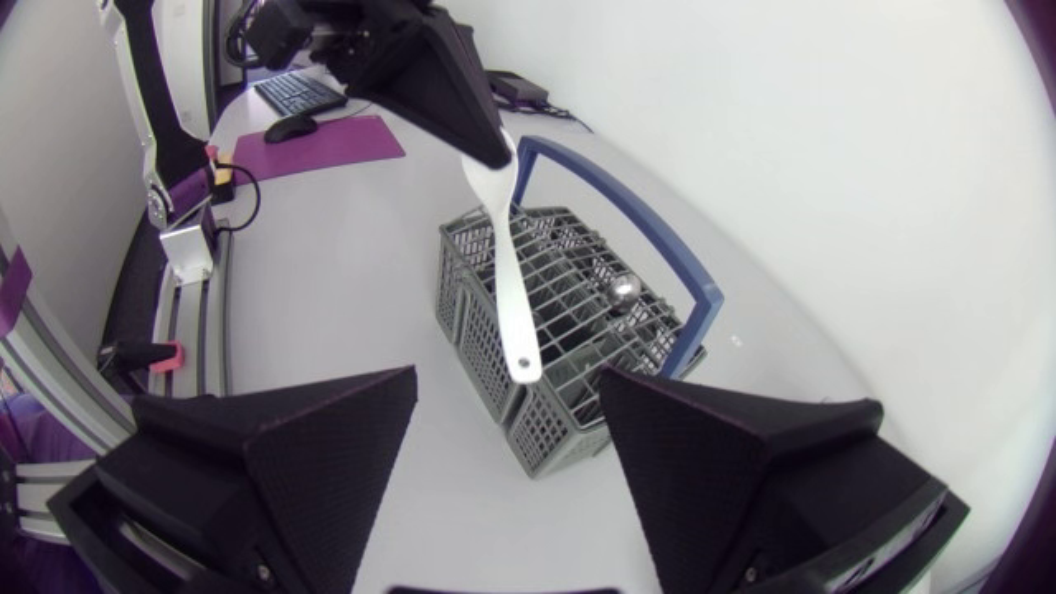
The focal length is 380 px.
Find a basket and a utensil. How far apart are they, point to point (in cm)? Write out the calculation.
Basket: at (591, 337), depth ≈ 26.2 cm
Utensil: at (492, 182), depth ≈ 17.9 cm
Offset in the image plane ≈ 11.1 cm
Depth offset = 26.2 − 17.9 = 8.3 cm
Total distance = √(offset in the image plane² + depth offset²) = √(11.1² + 8.3²) = 13.9 cm
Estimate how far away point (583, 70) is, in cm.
97.0
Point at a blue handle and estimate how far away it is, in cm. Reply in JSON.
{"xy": [695, 278], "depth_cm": 19.5}
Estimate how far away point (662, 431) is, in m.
0.068
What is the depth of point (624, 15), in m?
0.779
